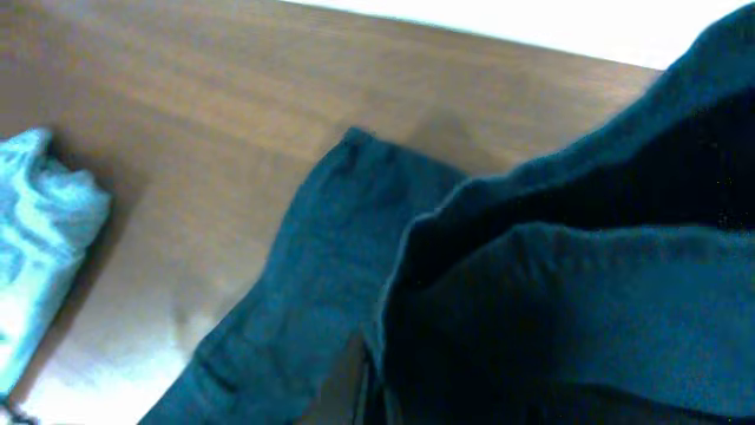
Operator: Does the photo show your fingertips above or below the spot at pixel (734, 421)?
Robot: The fingertips appear above the spot at pixel (734, 421) in the photo.
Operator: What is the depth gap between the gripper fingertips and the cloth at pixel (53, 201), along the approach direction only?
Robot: Something like 0.253 metres.
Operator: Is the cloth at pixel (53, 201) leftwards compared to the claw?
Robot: yes
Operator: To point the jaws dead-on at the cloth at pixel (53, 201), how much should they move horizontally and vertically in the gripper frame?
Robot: Move 0.302 metres to the left and 0.068 metres down.
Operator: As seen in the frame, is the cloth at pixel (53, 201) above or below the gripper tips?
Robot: In the frame, the cloth at pixel (53, 201) is above the gripper tips.
